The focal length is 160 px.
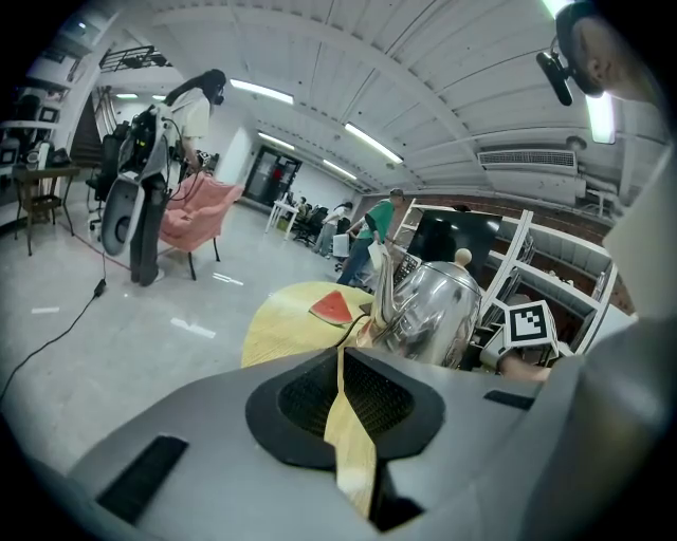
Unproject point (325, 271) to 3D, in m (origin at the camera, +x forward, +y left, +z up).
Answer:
(3.005, 0.258, -0.034)

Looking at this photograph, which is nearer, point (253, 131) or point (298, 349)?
point (298, 349)

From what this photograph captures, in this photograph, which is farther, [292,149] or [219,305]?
[292,149]

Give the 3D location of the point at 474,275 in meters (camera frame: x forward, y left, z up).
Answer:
(1.219, -1.257, -0.056)

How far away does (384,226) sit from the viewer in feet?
6.27

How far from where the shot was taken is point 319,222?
14.331ft

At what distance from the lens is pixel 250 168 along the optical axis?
4.39m

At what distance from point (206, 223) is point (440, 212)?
2.62 m

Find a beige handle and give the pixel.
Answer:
(463, 257)

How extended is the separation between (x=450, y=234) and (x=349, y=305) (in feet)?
5.95

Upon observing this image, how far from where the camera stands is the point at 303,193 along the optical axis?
15.190 feet

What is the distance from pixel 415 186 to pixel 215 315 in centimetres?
468.3

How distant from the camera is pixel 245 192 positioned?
4370mm

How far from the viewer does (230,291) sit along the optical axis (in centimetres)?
127.3

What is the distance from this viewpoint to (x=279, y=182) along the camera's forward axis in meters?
4.39

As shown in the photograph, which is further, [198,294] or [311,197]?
[311,197]

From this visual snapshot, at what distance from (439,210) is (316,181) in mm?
3925

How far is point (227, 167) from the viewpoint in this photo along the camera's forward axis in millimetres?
3569
